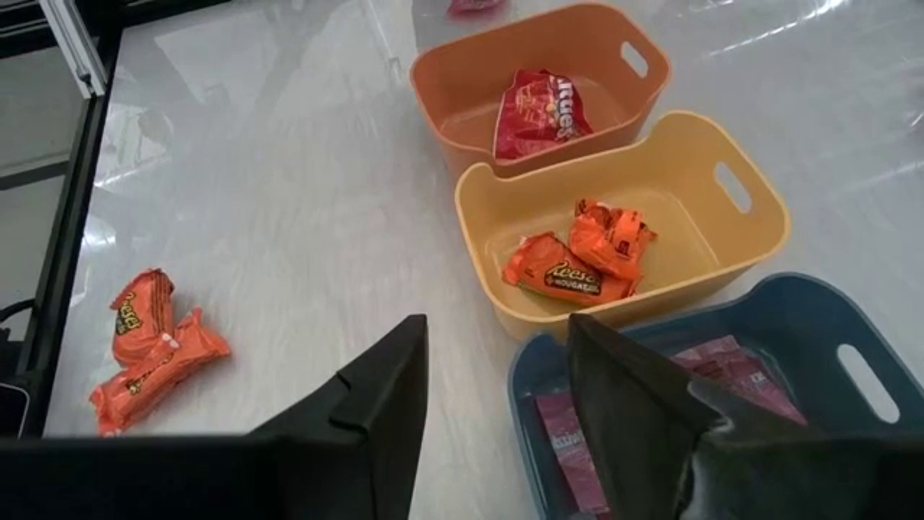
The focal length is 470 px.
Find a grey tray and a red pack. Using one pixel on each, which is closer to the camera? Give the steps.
Grey tray: at (852, 347), depth ≈ 20.7 cm
Red pack: at (539, 111), depth ≈ 32.8 cm
Comparison: 20.7 < 32.8
Closer to the camera: grey tray
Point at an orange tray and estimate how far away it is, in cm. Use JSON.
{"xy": [449, 80], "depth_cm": 34.1}
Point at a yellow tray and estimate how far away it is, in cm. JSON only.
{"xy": [751, 217], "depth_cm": 24.6}
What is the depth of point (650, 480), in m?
0.072
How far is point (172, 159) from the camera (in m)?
0.381
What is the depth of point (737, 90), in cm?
35.6
